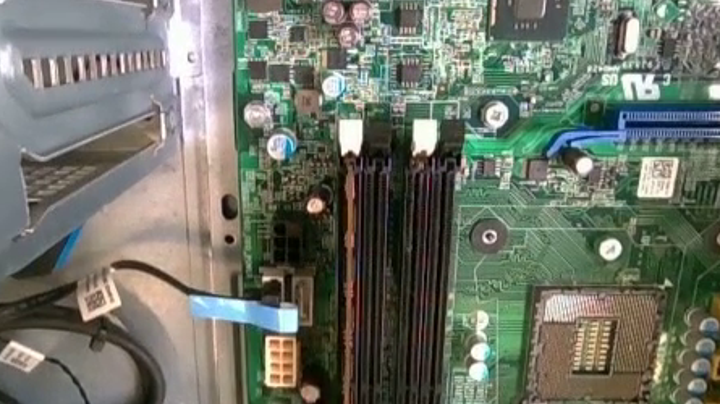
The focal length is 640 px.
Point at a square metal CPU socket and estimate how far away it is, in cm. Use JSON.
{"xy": [596, 335], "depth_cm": 21.7}
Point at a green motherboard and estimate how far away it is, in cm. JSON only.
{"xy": [526, 60], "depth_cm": 19.2}
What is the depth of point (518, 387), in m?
0.225
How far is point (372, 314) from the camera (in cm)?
21.2
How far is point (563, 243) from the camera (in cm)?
20.9
